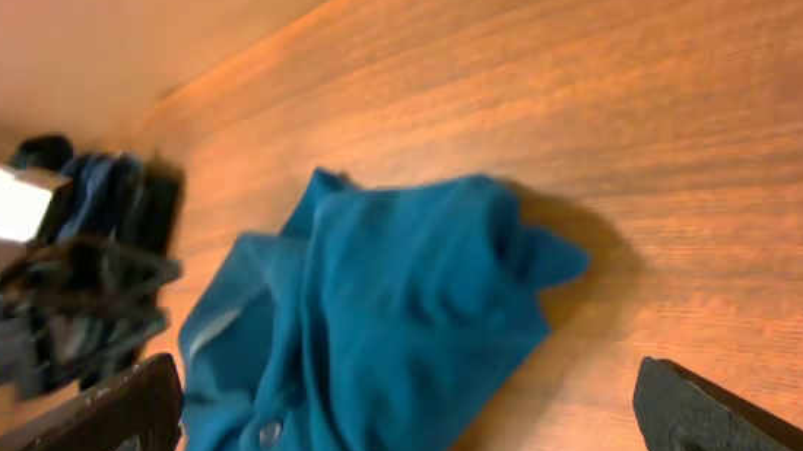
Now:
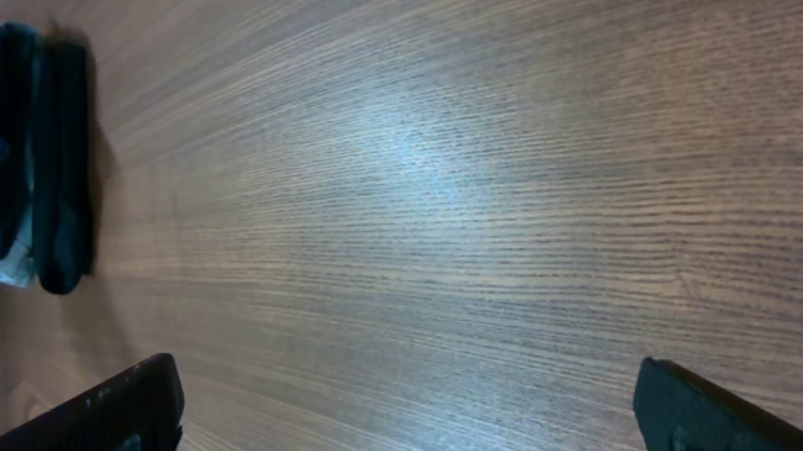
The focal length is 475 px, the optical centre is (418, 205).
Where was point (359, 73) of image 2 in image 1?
hidden
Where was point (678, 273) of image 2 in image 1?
out of view
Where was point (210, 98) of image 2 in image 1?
hidden
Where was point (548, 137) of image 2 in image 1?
[572, 368]
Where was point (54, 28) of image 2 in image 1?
[155, 159]
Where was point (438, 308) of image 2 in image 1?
out of view
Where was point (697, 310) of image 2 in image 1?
out of view
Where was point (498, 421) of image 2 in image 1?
out of view
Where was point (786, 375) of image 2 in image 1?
out of view
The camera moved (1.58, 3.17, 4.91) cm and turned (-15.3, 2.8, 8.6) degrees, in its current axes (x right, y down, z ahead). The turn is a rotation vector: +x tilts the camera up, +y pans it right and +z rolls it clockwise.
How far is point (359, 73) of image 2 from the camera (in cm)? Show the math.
In image 1: hidden, so can't triangulate
Depth by eye ≈ 25.3 cm
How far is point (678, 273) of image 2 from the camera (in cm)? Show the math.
In image 1: out of view, so can't triangulate
Depth by eye ≈ 16.6 cm
